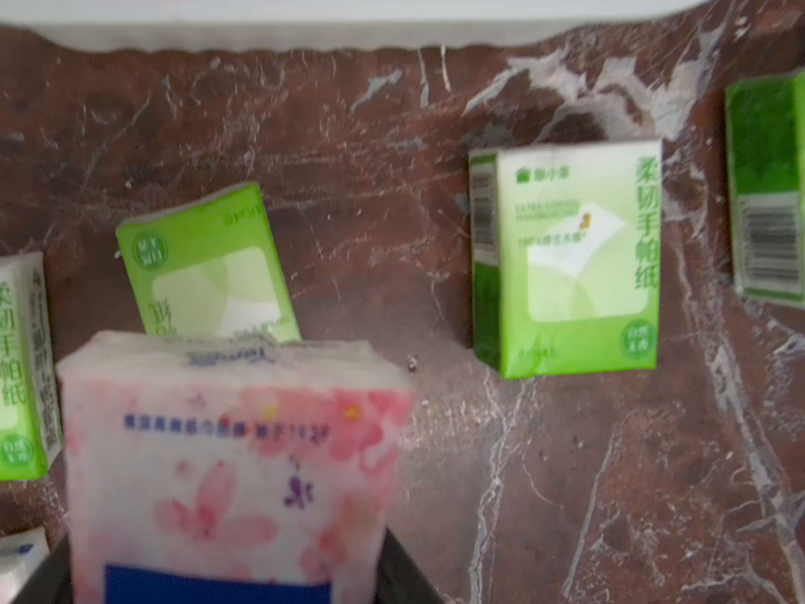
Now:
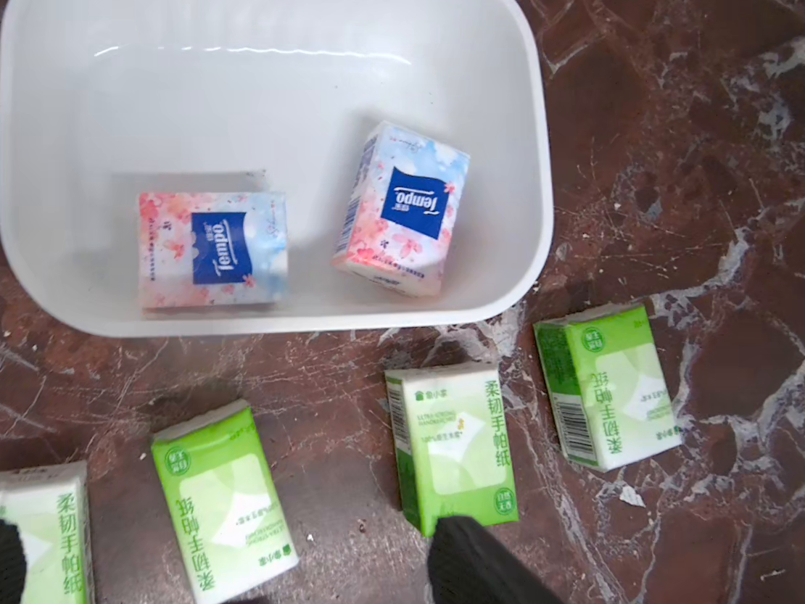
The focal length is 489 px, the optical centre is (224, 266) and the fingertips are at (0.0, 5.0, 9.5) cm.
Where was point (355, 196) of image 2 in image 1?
out of view
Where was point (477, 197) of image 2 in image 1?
out of view
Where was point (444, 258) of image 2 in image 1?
out of view
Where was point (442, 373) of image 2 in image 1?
[565, 147]
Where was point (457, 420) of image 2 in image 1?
[580, 215]
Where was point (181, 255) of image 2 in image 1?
out of view
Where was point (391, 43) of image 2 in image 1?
out of view
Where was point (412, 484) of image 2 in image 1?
[493, 308]
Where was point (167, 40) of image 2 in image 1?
out of view
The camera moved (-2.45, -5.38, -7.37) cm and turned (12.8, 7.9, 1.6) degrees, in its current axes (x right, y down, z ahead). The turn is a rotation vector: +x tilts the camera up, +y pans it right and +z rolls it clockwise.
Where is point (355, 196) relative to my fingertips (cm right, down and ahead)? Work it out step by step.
Match in image 1: out of view, so can't triangulate
Depth: about 26.1 cm
Right of the camera: about 7.0 cm
Down from the camera: about -3.5 cm
From the fingertips = (right, down, depth) - fingertips = (7.0, -3.5, 26.1) - (0.0, 5.0, 9.5) = (7.0, -8.5, 16.6) cm
If I closed now, would that point be between the fingertips? no
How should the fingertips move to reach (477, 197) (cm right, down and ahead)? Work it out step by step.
Match in image 1: out of view, so can't triangulate
Depth: about 26.5 cm
Right of the camera: about 13.7 cm
Down from the camera: about -3.5 cm
From the fingertips = (right, down, depth) - fingertips = (13.7, -3.5, 26.5) - (0.0, 5.0, 9.5) = (13.7, -8.5, 17.0) cm
If I closed now, would that point be between the fingertips? no
